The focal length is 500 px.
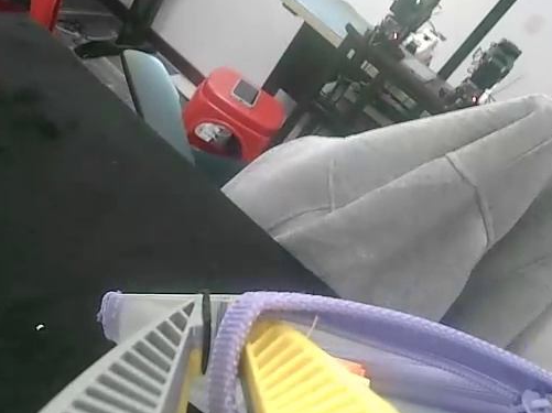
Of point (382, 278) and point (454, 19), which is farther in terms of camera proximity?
point (454, 19)

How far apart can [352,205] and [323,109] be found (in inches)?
36.31

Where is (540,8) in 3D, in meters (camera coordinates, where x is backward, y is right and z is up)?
(-1.901, 0.987, 0.740)

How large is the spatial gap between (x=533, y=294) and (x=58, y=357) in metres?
0.52

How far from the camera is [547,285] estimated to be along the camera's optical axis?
1.906 ft

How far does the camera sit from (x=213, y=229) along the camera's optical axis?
0.46m

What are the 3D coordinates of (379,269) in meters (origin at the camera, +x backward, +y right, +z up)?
(-0.497, 0.103, -0.063)

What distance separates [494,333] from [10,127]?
22.53 inches

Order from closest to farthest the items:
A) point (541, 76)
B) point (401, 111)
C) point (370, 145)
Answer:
point (370, 145), point (401, 111), point (541, 76)

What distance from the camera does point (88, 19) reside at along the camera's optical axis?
2.39 m

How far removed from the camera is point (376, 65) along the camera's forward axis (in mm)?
1232

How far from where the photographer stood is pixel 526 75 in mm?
1956

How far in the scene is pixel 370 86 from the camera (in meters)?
1.27

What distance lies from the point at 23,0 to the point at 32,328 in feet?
5.96

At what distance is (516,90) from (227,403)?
7.042 ft

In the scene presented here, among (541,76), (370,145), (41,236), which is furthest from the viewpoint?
(541,76)

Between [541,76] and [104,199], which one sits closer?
[104,199]

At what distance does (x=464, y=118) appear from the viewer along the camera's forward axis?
1.415 feet

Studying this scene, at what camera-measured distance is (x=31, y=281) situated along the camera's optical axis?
31.4 centimetres

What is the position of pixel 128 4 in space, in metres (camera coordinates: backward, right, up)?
(-2.520, -0.743, 1.013)

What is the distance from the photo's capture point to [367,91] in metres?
1.28

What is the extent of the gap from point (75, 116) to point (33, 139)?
2.49 inches

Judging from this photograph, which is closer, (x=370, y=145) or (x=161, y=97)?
(x=370, y=145)
